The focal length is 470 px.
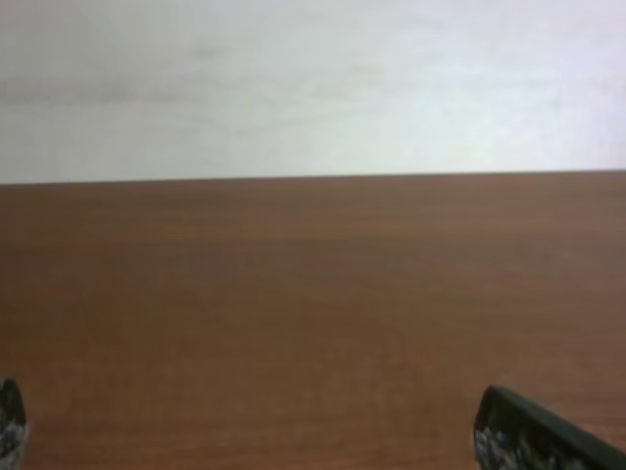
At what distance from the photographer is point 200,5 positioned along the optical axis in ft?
1.744

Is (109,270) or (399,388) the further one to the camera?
(109,270)

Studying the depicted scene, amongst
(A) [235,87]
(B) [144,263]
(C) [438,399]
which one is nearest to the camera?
(C) [438,399]

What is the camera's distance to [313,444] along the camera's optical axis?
1.086 ft

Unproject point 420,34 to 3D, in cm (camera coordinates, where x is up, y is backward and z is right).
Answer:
(24.0, -58.1, 12.7)

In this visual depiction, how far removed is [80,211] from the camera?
0.570m

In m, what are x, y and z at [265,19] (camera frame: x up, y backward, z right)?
(0.252, -0.549, -0.056)

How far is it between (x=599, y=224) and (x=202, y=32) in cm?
52.3

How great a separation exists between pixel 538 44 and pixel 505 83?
0.179 feet

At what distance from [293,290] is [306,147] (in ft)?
0.810

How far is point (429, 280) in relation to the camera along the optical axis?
1.610ft

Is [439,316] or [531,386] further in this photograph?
[439,316]

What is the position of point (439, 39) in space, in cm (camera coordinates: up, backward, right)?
(23.5, -58.8, 15.1)

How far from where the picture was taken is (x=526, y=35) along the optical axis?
59.8 cm

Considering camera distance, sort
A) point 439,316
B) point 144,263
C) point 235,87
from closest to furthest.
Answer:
point 439,316
point 144,263
point 235,87

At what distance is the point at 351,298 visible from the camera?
0.463 meters

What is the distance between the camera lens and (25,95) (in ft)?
1.835

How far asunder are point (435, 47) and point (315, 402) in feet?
1.471

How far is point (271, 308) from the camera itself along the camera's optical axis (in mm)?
444

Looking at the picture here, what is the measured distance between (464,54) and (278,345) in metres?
0.429

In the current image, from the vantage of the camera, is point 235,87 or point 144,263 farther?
point 235,87

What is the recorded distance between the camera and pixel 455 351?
413mm

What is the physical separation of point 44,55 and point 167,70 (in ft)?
0.491
